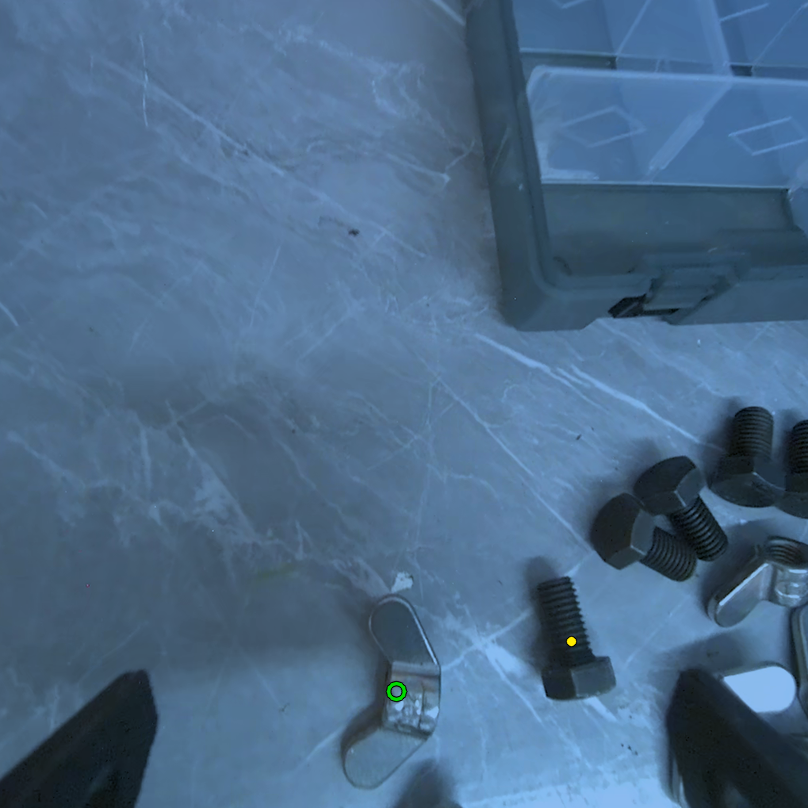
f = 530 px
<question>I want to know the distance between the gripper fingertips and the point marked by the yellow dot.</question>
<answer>9.8cm</answer>
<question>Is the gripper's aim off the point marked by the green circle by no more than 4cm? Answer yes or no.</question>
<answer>no</answer>
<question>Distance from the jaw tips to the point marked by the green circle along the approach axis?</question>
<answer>4.9cm</answer>
